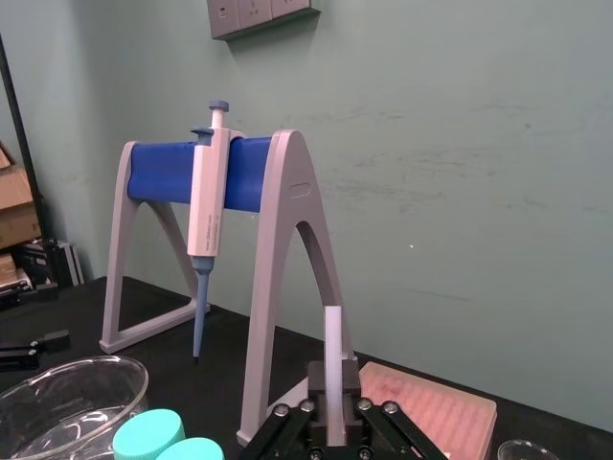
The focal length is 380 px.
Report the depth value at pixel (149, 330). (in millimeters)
535 mm
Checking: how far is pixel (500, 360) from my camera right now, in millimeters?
648 mm
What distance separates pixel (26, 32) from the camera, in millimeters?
1343 mm
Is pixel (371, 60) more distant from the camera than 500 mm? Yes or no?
yes
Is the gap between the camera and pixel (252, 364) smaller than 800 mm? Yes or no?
yes
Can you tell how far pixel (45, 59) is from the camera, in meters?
1.314 m
